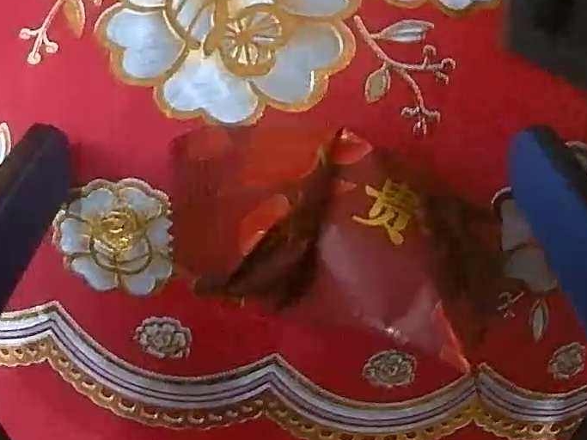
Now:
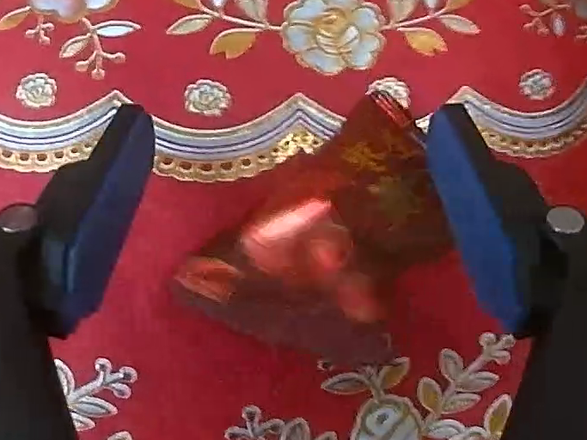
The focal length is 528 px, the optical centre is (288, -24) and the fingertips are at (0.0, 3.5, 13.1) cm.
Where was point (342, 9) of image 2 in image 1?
[136, 214]
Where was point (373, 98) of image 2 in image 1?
[138, 338]
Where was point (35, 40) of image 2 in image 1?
out of view
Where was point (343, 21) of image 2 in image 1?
[133, 230]
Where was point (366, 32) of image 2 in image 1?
[158, 251]
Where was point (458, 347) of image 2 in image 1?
out of view
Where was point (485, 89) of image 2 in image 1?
[304, 363]
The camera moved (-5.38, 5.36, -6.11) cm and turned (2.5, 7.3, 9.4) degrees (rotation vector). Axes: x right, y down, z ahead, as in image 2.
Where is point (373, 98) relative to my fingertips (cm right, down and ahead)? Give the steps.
Match in image 1: (138, 338)
Lens distortion: too large to triangulate
Depth by eye ≈ 14.6 cm
Right of the camera = (x - centre x) × depth / focal length = (373 - 288) × 14.6 / 528 = 2.4 cm
Down from the camera = (y - centre y) × depth / focal length = (98 - (-24)) × 14.6 / 528 = 3.4 cm
Offset = (right, down, depth) - fingertips = (2.4, 3.4, 14.6) - (0.0, 3.5, 13.1) = (2.4, -0.1, 1.5) cm
Would closing now pinch that exact spot? maybe
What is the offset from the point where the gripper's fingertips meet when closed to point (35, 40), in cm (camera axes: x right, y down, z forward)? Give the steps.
Match in image 1: out of view, so can't triangulate
Depth by eye ≈ 14.4 cm
Right of the camera ≈ -7.5 cm
Down from the camera ≈ 1.9 cm
Offset = (right, down, depth) - fingertips = (-7.5, 1.9, 14.4) - (0.0, 3.5, 13.1) = (-7.5, -1.6, 1.3) cm
Would closing now pinch that exact spot? no
